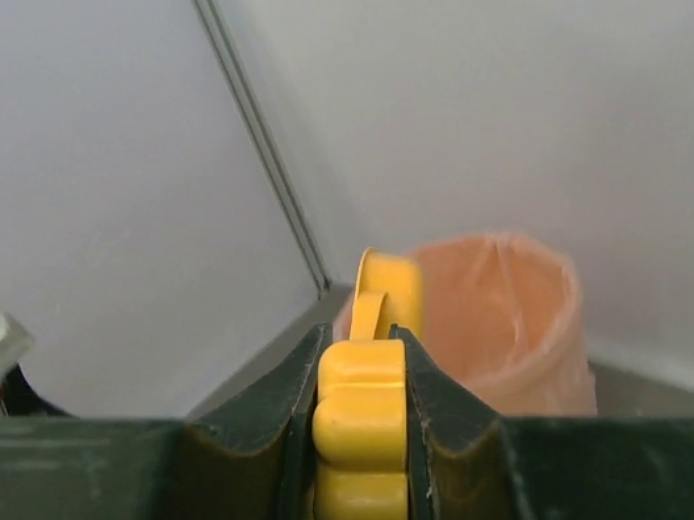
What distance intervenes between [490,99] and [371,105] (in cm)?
19.7

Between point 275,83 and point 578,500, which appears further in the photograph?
point 275,83

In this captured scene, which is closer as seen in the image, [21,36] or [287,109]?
[21,36]

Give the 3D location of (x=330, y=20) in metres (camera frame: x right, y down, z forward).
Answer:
(-0.022, -0.330, 0.719)

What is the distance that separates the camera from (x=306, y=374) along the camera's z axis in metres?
0.10

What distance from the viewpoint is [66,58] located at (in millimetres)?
734

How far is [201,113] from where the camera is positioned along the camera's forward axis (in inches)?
34.89

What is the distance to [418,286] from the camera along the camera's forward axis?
9.15 inches

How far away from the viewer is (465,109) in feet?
2.13

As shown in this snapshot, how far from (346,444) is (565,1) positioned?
54.5 cm

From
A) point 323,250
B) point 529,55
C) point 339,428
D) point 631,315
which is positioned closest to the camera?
point 339,428

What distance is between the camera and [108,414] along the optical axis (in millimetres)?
849

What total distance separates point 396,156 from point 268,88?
0.28 m

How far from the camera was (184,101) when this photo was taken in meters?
0.86

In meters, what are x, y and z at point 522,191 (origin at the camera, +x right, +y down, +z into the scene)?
(0.226, -0.089, 0.658)

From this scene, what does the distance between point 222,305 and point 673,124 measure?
764mm

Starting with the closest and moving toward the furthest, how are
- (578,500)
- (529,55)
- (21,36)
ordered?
1. (578,500)
2. (529,55)
3. (21,36)

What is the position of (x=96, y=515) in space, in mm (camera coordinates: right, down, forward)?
(-16, 16, 32)

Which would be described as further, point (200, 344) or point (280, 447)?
point (200, 344)

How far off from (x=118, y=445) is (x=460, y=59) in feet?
2.14

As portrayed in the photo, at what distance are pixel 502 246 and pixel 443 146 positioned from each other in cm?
20.5

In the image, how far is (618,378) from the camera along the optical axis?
659 millimetres

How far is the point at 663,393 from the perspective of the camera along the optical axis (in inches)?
24.37
